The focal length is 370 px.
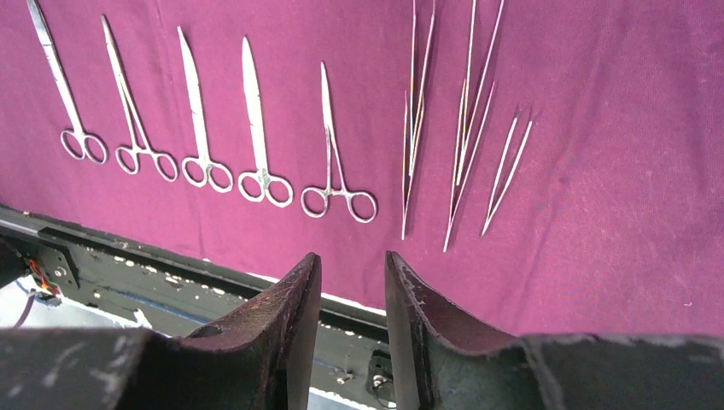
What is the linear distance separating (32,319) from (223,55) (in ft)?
2.054

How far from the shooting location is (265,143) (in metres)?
0.299

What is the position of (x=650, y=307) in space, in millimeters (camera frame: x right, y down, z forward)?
(211, 73, 267)

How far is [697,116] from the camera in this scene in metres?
0.203

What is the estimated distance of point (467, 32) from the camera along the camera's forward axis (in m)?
0.216

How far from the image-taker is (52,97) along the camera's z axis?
0.345 metres

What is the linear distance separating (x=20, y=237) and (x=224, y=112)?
40.5cm

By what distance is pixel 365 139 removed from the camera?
27.1 cm

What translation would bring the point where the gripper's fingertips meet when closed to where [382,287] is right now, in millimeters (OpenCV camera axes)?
(23, 52, 187)

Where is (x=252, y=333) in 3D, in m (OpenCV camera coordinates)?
(-0.021, 0.024, 0.071)

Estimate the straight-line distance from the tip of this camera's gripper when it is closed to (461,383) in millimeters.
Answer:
101

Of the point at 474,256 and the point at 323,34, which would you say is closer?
the point at 323,34

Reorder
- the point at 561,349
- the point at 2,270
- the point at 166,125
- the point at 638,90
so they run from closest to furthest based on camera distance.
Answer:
the point at 561,349 < the point at 638,90 < the point at 166,125 < the point at 2,270

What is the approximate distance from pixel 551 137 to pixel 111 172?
400 mm

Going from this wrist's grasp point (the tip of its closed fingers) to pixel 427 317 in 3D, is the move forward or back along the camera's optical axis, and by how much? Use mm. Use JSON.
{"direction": "back", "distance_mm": 66}

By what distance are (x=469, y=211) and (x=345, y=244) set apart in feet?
0.366

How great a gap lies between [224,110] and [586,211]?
10.95 inches

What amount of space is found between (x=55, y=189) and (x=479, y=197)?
1.495 ft

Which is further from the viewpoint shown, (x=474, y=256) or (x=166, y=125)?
(x=166, y=125)

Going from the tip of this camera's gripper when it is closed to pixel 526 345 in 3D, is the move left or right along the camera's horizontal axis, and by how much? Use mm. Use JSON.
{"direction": "right", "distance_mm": 19}

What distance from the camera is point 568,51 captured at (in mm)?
206

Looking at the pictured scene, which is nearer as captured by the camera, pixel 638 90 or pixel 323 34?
pixel 638 90

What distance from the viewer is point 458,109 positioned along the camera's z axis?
0.240 meters

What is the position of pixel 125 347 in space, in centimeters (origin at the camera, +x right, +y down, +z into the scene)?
(-2.1, 1.2, 3.2)

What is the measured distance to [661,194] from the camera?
228 mm

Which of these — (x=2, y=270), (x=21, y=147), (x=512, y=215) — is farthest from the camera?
(x=2, y=270)

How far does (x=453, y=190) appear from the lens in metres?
0.264
